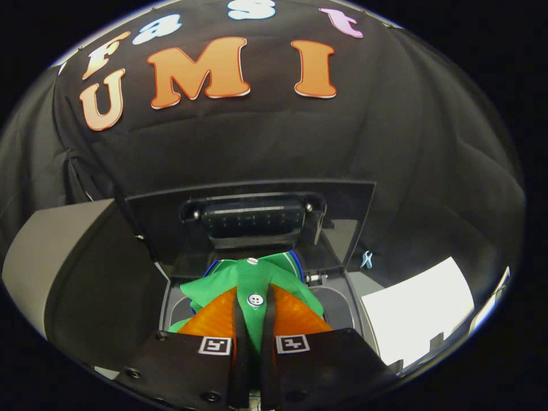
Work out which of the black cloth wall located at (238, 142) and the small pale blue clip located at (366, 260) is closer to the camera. The black cloth wall.
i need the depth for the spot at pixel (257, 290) ~11.7 centimetres.
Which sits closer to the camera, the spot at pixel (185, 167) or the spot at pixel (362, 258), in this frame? The spot at pixel (185, 167).
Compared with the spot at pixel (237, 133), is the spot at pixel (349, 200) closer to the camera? Yes.
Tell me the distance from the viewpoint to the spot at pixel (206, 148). ~66.9 centimetres.
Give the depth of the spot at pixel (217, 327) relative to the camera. ~7.4 centimetres.
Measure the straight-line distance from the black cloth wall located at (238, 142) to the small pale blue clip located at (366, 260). ~117.5 centimetres.
